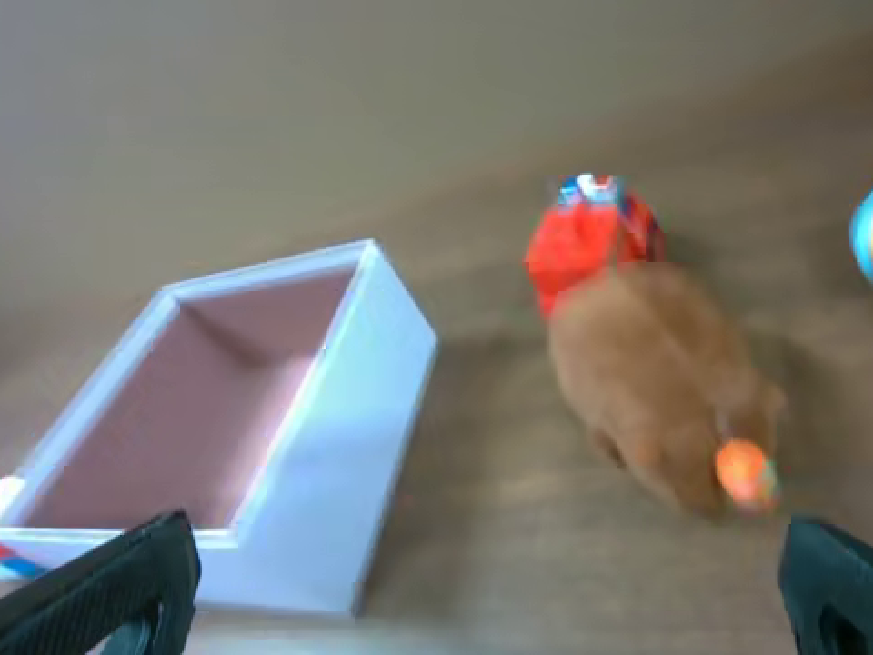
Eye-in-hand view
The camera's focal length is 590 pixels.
Query: Which border of the image, left or right, is nearer to the red car?
1. right
2. left
Result: 1.
Query: Hit the red car from its left side, as seen in the image: would it move toward the picture's middle?
1. no
2. yes
Result: 1.
Query: Tearing strips off a print of this image starting at its top, which of the plush or the red car is torn away first?
1. the red car
2. the plush
Result: 1.
Query: Which direction, right or left, would a camera pan that heads away from the plush?
1. left
2. right
Result: 1.
